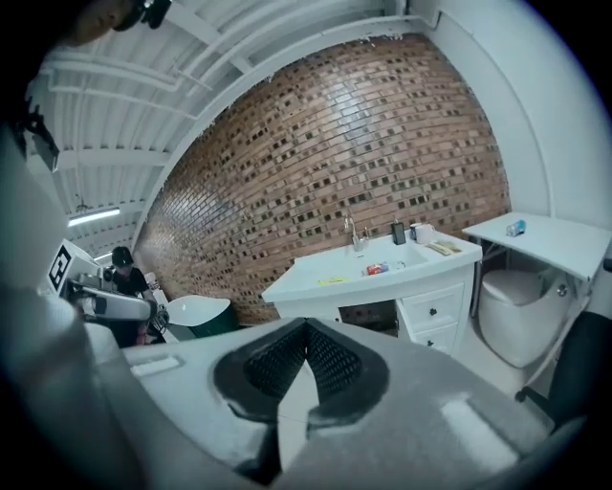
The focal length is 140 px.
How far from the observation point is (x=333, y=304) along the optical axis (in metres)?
0.637

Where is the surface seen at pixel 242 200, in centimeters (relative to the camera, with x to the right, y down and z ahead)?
(-57.6, -39.7, 117.5)

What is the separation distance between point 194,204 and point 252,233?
0.911 m

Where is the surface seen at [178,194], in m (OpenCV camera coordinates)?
(-1.687, -0.664, 1.453)

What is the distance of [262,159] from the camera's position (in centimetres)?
102.8

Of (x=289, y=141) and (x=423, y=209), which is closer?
(x=423, y=209)

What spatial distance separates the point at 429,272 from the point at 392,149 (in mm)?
791

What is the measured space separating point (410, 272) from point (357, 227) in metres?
0.545

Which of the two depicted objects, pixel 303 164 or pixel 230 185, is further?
pixel 230 185

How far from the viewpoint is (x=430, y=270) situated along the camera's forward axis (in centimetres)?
43.4

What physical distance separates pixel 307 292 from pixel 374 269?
42.9cm

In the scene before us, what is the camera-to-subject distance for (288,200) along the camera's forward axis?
1054 millimetres

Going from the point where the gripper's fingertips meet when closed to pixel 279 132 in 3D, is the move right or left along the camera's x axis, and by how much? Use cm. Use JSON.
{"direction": "left", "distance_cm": 21.2}

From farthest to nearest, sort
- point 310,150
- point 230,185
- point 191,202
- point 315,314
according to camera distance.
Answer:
point 191,202, point 230,185, point 310,150, point 315,314

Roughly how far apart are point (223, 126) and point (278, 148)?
0.731m

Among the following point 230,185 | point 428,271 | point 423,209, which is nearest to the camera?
point 428,271

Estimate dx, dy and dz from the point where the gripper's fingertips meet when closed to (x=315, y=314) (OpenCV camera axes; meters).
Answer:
(0.041, 0.289, 0.578)

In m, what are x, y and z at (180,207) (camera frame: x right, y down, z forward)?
(-1.662, -0.503, 1.490)

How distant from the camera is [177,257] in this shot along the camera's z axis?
1.789 m

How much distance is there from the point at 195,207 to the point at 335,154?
61.81 inches

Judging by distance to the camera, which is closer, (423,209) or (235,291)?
(423,209)

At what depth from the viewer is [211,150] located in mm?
1146

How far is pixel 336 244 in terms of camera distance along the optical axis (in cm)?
103.0

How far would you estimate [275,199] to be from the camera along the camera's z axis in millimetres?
1081

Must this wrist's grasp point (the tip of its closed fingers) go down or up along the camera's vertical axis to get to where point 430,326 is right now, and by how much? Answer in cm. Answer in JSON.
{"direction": "down", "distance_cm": 32.6}

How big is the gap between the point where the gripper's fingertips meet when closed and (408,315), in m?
0.669

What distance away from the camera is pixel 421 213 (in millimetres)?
802
